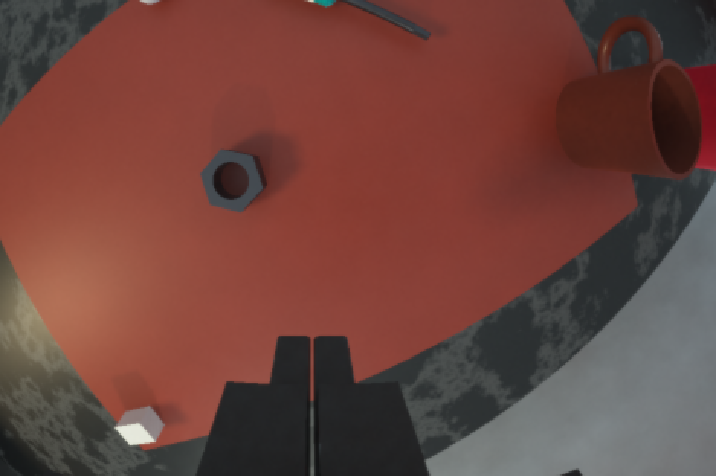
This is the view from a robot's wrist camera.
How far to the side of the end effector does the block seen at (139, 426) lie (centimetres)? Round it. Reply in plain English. The left/right gap between the gripper fingers and the block seen at (139, 426) measures 14 centimetres left.
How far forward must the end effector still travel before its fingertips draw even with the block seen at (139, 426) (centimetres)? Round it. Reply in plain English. The forward offset of the block seen at (139, 426) from the gripper's fingertips along the gripper's pointing direction is 7 centimetres.
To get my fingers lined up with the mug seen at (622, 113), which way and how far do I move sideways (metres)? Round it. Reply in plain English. Measured sideways from the fingers, the position of the mug seen at (622, 113) is 0.16 metres right.
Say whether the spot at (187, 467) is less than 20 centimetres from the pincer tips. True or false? false
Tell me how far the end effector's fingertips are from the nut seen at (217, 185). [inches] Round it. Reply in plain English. Measured from the fingertips, the nut seen at (217, 185) is 4 inches away.
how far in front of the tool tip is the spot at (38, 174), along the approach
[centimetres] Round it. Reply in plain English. The axial distance from the jaws to the spot at (38, 174) is 10 centimetres.
